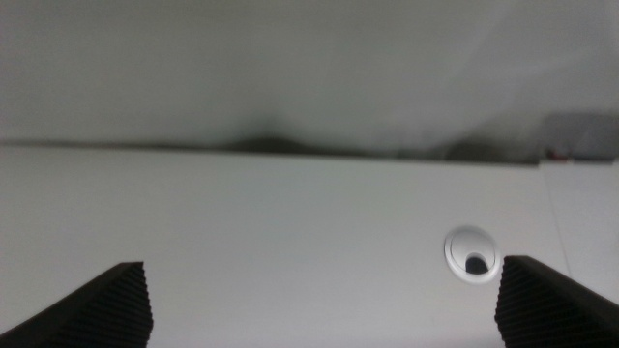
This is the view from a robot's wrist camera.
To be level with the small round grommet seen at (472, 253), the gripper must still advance 287 mm.
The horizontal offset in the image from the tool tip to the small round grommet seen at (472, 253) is 157 mm to the right.
